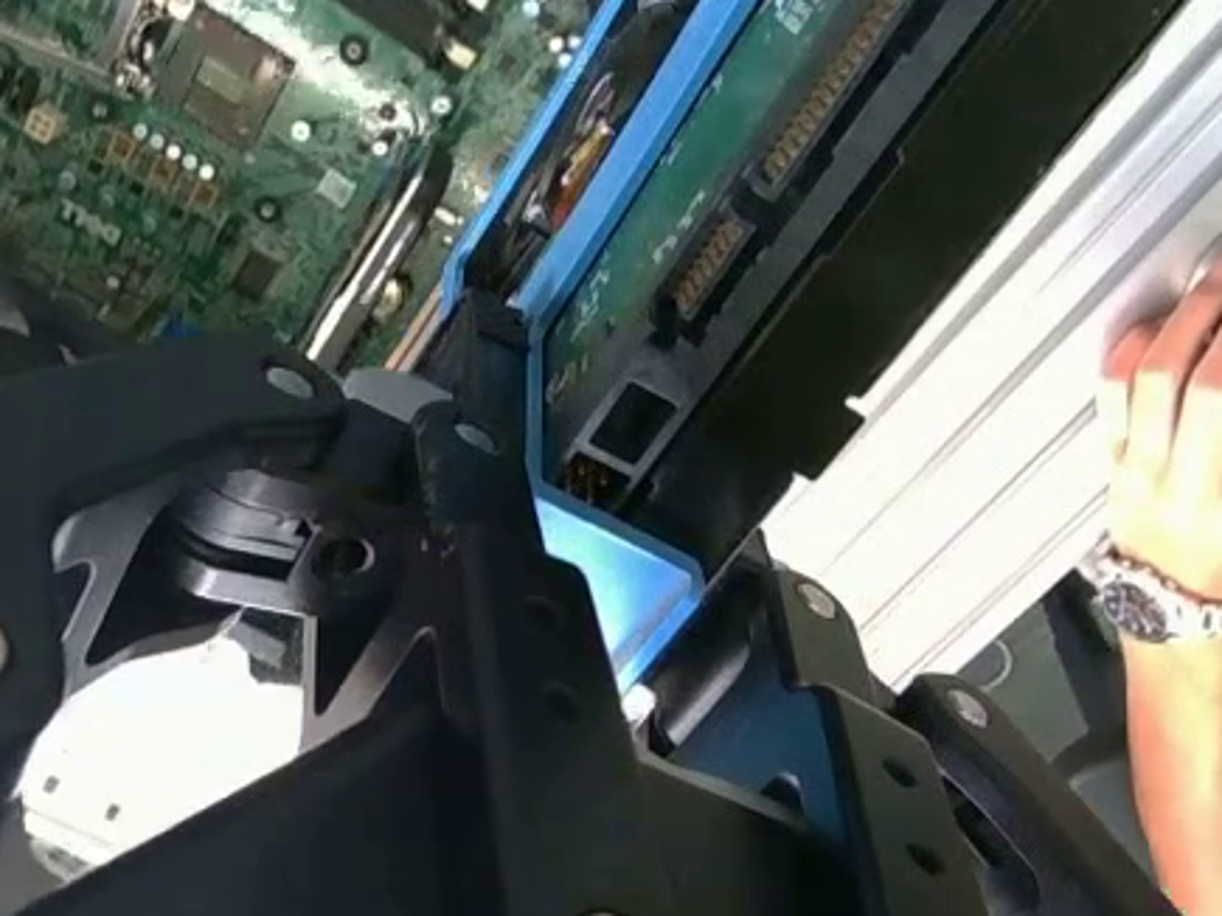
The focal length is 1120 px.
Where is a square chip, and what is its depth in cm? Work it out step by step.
Position in the image: (223, 77)
Edge pixels: (172, 50), (274, 104)
Apparent size = sqrt((274 - 172)^2 + (104 - 50)^2) = 115 px
Actual size ≈ 4.3 cm
Depth = focal length * actual size / apparent size = 1120 * 4.3 / 115 = 41.9 cm
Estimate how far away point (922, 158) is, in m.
0.109
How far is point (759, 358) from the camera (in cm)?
12.0
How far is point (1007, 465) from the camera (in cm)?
52.3
